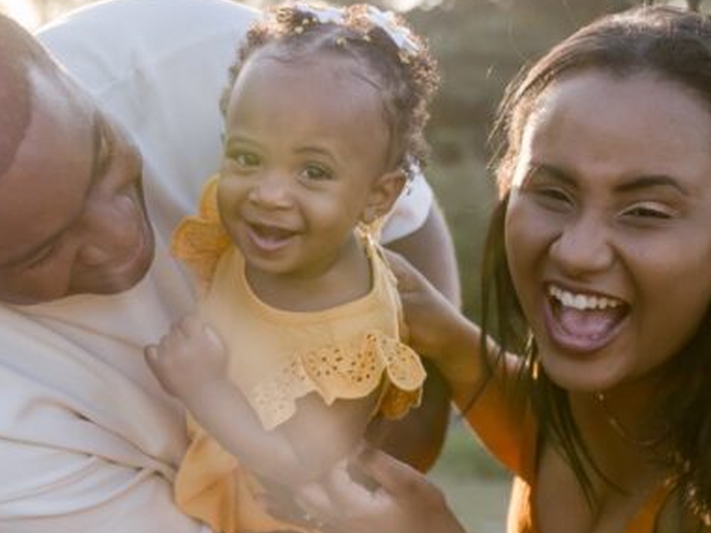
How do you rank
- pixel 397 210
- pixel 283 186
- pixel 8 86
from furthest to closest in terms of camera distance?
1. pixel 397 210
2. pixel 283 186
3. pixel 8 86

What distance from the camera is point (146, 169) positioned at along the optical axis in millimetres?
2737

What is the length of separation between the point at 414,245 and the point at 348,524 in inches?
32.7

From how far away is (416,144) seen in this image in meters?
2.82

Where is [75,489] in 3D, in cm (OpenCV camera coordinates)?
(-46, 36, 242)

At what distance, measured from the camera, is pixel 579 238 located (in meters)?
2.22

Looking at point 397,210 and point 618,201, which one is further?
point 397,210

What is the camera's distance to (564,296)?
7.58 ft

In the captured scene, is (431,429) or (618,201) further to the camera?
(431,429)

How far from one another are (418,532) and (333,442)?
0.89 feet

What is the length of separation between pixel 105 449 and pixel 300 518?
39cm

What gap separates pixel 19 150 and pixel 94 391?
569 millimetres

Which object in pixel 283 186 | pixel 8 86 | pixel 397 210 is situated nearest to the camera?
pixel 8 86

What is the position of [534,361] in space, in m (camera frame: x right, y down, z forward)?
(0.33, 0.17, 2.69)

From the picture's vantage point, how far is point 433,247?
10.5ft

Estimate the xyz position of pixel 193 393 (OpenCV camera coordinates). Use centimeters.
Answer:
(-28, 22, 252)

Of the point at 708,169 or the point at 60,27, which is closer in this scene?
the point at 708,169

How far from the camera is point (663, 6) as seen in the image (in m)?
2.41

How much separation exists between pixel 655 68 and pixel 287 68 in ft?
2.20

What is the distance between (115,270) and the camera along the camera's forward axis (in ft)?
7.93

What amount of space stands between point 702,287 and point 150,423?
101cm

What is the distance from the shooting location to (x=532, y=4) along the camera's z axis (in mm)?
22485

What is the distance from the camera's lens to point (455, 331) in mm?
2908
